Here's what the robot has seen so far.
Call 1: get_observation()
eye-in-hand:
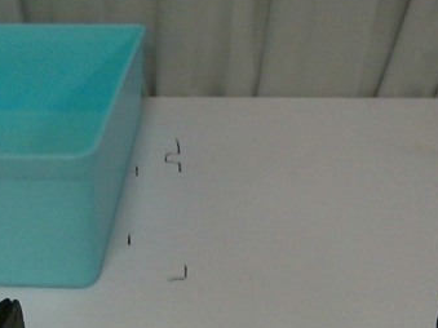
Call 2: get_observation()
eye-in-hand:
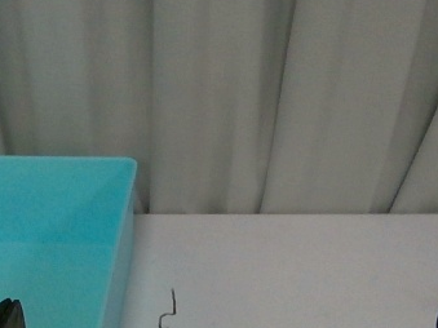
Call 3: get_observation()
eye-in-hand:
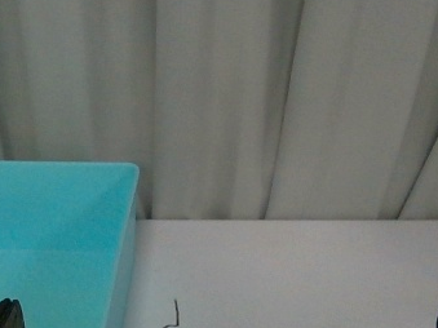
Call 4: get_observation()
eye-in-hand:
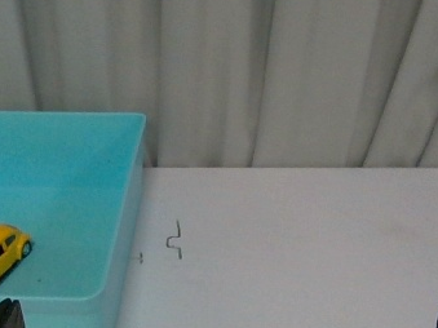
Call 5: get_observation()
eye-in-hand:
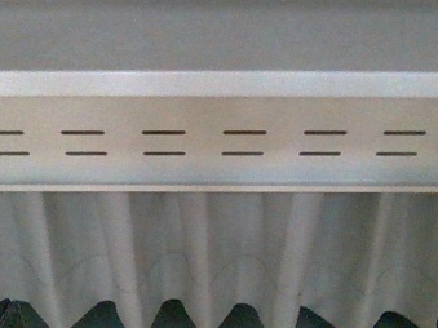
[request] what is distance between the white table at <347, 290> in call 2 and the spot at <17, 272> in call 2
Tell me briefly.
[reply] 31.1 centimetres or so.
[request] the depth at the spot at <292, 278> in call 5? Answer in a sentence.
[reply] Its depth is about 70.5 centimetres.
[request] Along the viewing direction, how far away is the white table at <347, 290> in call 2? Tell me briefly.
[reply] Roughly 48.6 centimetres from the viewpoint.
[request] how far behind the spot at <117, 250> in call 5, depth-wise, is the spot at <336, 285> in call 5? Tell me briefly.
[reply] by 10.9 centimetres
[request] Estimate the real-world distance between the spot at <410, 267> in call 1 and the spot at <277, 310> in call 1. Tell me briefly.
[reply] Around 12.2 centimetres.
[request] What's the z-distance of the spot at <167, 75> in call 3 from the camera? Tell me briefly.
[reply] Maybe 47.4 centimetres.
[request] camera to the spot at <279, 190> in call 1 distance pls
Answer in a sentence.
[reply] It's roughly 49.0 centimetres from the lens.
